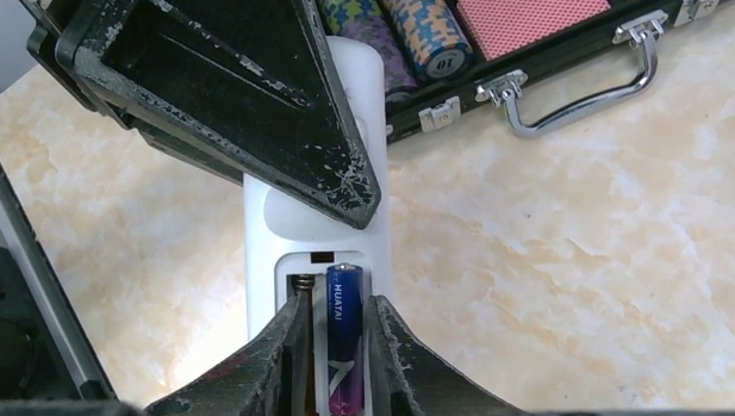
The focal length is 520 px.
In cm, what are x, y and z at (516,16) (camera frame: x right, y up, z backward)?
(10.5, 13.5, -37.2)

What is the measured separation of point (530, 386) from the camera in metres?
0.302

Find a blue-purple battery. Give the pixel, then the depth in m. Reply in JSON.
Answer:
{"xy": [344, 340], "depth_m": 0.143}

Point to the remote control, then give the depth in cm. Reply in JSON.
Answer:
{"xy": [266, 256], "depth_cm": 14.7}

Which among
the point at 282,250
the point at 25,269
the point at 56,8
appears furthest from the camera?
the point at 25,269

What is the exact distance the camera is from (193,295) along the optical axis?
14.48 inches

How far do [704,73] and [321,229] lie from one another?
33.1 centimetres

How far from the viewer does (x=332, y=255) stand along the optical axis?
148 mm

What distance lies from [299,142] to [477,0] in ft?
0.965

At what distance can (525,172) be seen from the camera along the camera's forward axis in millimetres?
353

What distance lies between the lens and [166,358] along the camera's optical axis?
1.161 ft

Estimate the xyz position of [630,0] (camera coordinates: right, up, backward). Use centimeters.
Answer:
(16.8, 13.2, -34.0)

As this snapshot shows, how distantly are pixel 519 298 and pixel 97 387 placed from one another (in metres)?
0.299

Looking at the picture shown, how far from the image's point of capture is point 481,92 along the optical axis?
344mm

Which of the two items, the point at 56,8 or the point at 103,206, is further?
the point at 103,206

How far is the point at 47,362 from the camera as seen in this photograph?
0.359m

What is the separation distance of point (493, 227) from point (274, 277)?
0.226 m

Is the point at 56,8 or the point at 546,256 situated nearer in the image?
the point at 56,8

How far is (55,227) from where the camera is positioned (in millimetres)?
415
